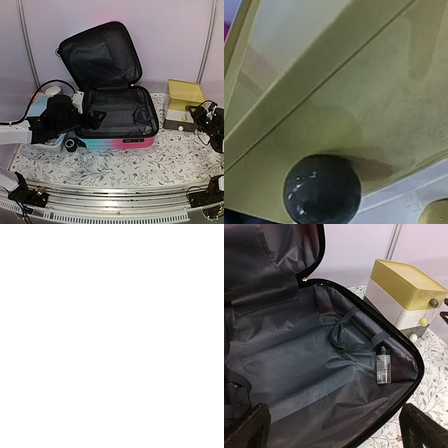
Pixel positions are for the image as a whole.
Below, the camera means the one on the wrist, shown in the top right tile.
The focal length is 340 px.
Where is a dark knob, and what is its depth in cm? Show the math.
Position in the image: (320, 192)
Edge pixels: (283, 193), (361, 193)
Size in the image = 361 - 283 = 78 px
Real size ≈ 2.7 cm
Distance = focal length × real size / size in the image = 340 × 2.7 / 78 = 11.8 cm
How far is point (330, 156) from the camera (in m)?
0.12
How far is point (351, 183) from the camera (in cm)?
11.3
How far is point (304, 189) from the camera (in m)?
0.11
